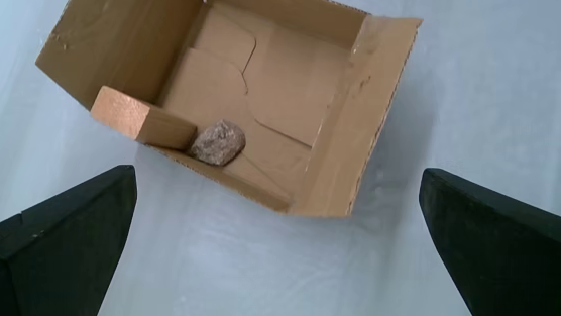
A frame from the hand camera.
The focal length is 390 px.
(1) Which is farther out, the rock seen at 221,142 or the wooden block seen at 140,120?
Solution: rock
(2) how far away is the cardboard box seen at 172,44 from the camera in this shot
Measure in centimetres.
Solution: 50.4
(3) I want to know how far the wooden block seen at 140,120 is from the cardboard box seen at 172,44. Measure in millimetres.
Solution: 154
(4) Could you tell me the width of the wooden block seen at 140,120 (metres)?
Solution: 0.037
